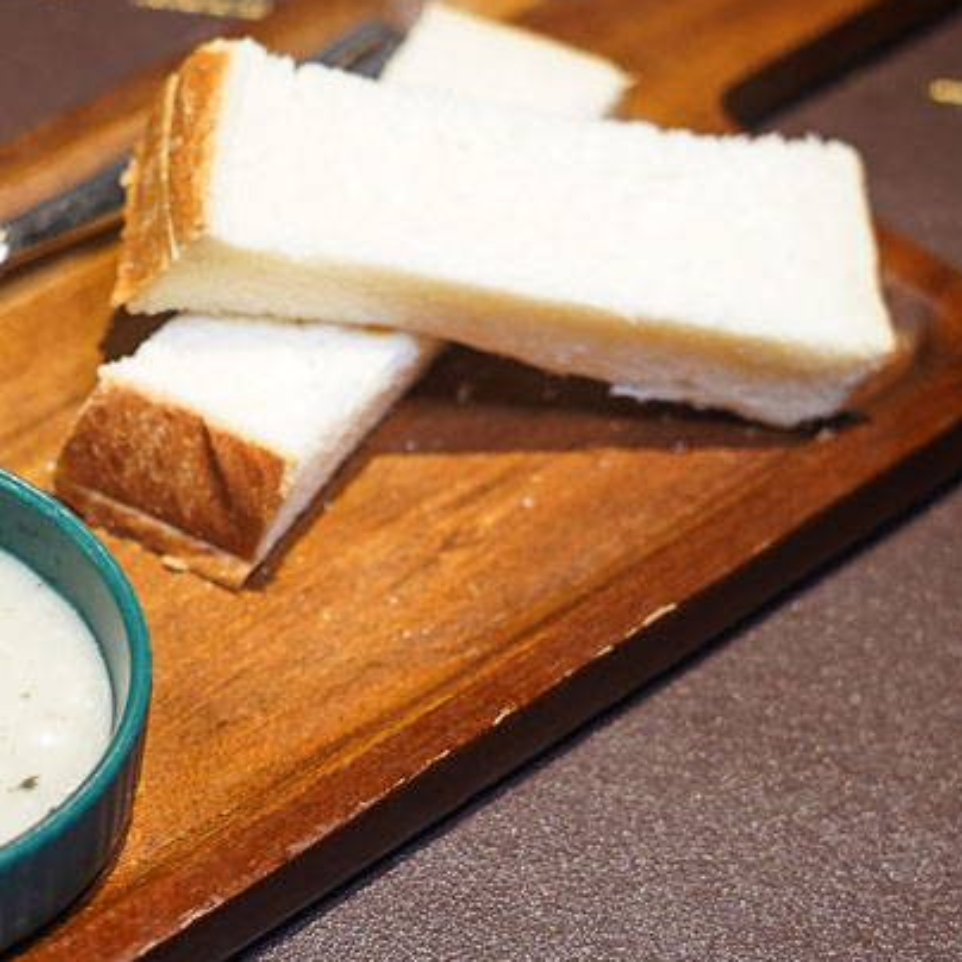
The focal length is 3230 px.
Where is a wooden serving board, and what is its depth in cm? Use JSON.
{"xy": [248, 689], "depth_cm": 46.2}
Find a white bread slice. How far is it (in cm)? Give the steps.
Position in the image: (508, 234)
Opposite edges: (136, 163), (879, 298)
Span in pixels = sqrt((879 - 136)^2 + (298 - 163)^2) = 755 px
Physical span: about 11.7 cm
Distance = focal length * physical span / span in pixels = 3230 * 11.7 / 755 = 50.1 cm
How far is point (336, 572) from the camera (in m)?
0.481
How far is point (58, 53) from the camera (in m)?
0.599
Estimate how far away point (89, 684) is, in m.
0.428
